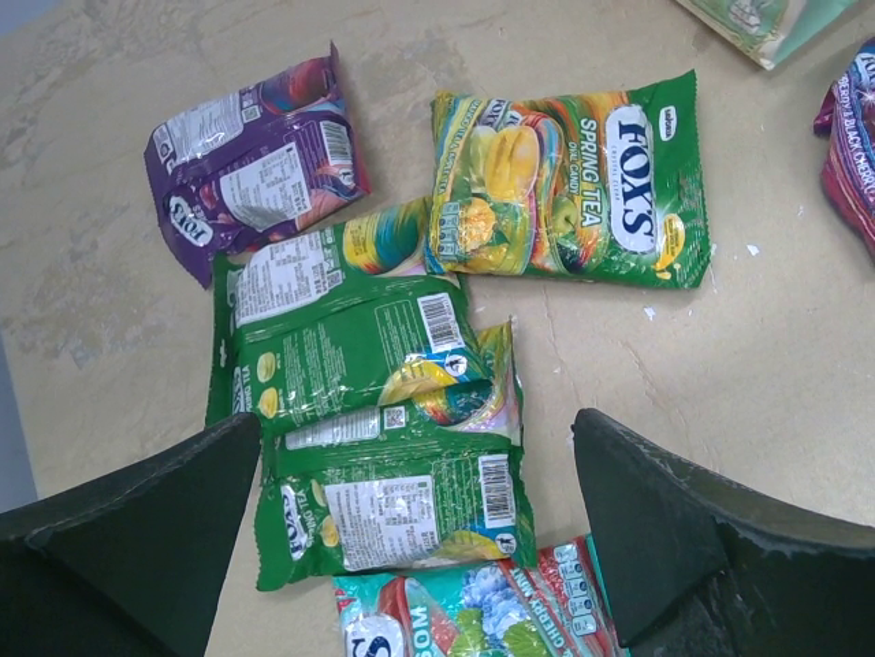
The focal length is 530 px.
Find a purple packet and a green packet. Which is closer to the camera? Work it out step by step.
Purple packet: at (253, 164), depth: about 35.2 cm
Green packet: at (563, 185), depth: about 30.6 cm
Comparison: 30.6 < 35.2
Answer: green packet
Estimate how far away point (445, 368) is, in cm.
28.5
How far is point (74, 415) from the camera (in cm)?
36.4
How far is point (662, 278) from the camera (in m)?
0.303
